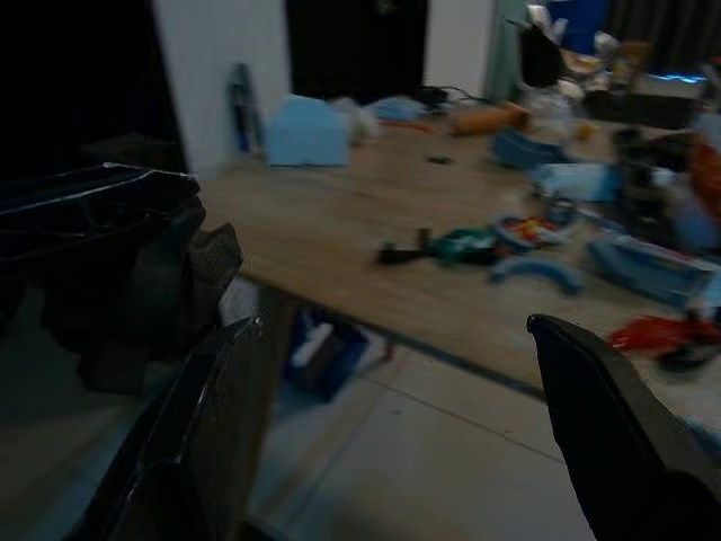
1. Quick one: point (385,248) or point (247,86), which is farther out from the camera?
point (247,86)
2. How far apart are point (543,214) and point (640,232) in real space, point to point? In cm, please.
9
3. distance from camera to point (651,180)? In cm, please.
43
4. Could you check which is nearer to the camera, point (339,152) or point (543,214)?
point (543,214)
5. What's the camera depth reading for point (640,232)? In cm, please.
40
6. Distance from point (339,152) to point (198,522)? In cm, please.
56
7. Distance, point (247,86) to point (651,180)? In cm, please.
81
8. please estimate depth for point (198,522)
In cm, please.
7
